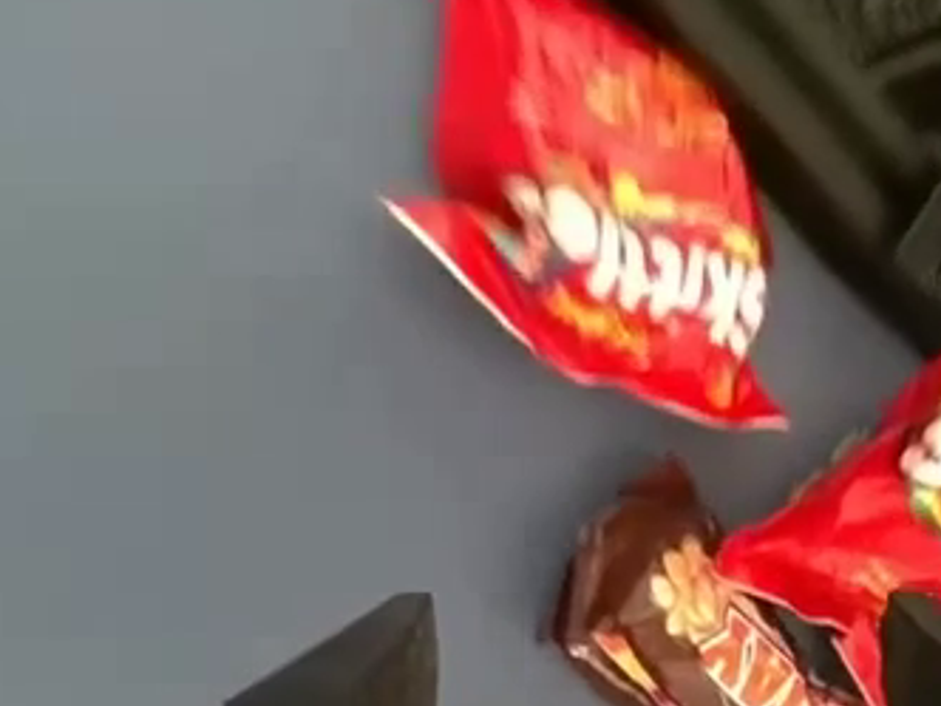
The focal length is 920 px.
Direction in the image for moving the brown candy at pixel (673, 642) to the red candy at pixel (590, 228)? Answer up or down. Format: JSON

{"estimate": "up"}

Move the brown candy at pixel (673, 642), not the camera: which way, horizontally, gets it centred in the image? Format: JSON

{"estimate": "left"}

